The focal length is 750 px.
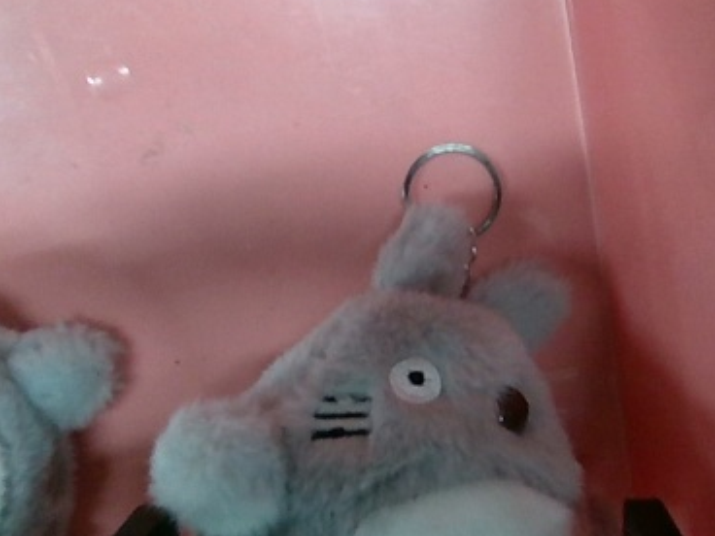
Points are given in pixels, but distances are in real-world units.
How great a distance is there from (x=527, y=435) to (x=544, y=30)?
0.10m

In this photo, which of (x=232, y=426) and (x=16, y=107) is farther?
(x=16, y=107)

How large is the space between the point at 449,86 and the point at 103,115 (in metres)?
0.09

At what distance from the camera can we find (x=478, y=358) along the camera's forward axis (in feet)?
0.54

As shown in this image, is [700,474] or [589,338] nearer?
[700,474]

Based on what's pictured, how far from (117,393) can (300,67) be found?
99 millimetres

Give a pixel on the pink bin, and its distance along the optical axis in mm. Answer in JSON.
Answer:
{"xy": [680, 162], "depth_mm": 121}

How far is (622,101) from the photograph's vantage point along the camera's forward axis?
0.477 feet

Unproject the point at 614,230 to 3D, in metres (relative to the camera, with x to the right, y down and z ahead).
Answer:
(0.060, -0.009, 0.170)

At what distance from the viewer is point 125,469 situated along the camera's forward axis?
0.22 meters

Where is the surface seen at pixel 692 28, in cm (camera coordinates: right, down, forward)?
(5.0, -3.6, 10.5)

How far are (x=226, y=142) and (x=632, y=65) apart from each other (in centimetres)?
10.1

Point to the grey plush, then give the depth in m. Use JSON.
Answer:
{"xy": [389, 434], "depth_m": 0.152}

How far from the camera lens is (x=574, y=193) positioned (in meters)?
0.18

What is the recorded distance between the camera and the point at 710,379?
0.13 metres

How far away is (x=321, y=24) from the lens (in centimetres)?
18.0

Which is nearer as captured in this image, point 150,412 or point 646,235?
point 646,235

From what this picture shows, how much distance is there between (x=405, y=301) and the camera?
0.559ft

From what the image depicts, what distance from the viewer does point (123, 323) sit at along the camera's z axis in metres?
0.21
